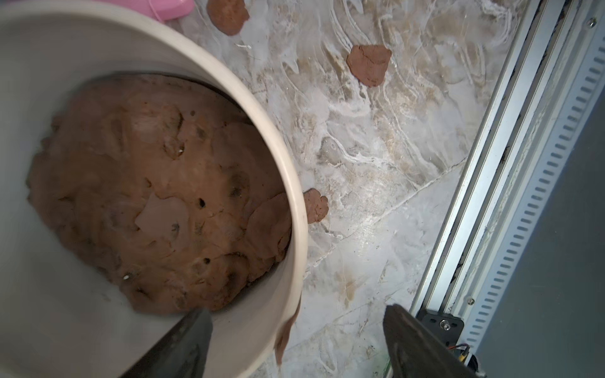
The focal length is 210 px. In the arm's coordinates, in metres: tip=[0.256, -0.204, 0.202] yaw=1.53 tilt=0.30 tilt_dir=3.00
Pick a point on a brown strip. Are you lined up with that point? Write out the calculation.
Brown strip: pixel (284, 337)
Where the gripper would land: (297, 294)
Offset right in the picture: about -0.007 m
Offset up in the picture: about -0.024 m
Picture right, in the arm's axes = (cos(yaw), sin(yaw)) = (cos(1.53), sin(1.53)) = (0.041, 0.999)
Picture up, in the arm's axes = (-sin(yaw), cos(yaw)) = (-0.999, 0.041)
Move = offset right * picture right + offset up * picture up = -0.007 * (0.041, 0.999) + (-0.024) * (-0.999, 0.041) = (0.024, -0.008) m
New position = tip + move = (0.256, -0.204) + (0.024, -0.008) = (0.280, -0.212) m
Distance to move = sqrt(0.024^2 + (-0.008)^2) = 0.025 m
Lined up (within 0.02 m)? 0.025 >= 0.02, so no
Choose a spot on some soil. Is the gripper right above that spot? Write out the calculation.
Soil: pixel (147, 196)
Where the gripper would land: (297, 294)
Offset right in the picture: about -0.108 m
Offset up in the picture: about 0.042 m
Picture right, in the arm's axes = (cos(yaw), sin(yaw)) = (cos(1.53), sin(1.53)) = (0.041, 0.999)
Picture up, in the arm's axes = (-sin(yaw), cos(yaw)) = (-0.999, 0.041)
Move = offset right * picture right + offset up * picture up = -0.108 * (0.041, 0.999) + 0.042 * (-0.999, 0.041) = (-0.046, -0.106) m
New position = tip + move = (0.256, -0.204) + (-0.046, -0.106) = (0.210, -0.310) m
Distance to move = sqrt((-0.046)^2 + (-0.106)^2) = 0.116 m
Lined up (within 0.02 m)? 0.116 >= 0.02, so no
